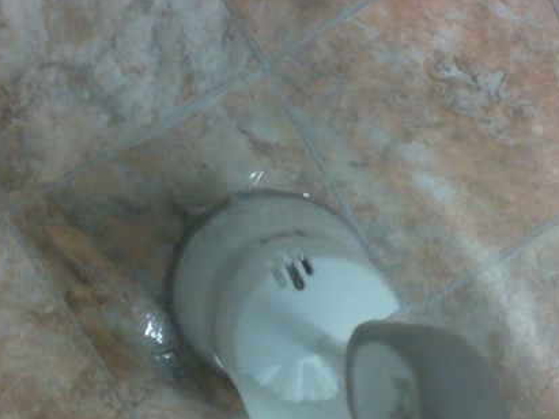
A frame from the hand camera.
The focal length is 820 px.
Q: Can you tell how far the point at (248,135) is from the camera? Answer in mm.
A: 561 millimeters
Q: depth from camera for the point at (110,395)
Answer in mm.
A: 556 millimeters
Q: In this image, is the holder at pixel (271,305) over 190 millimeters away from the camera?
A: yep
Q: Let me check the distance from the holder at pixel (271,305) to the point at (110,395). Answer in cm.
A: 21.5 centimeters
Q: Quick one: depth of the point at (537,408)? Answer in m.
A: 0.597 meters
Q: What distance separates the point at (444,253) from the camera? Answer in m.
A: 0.582 meters
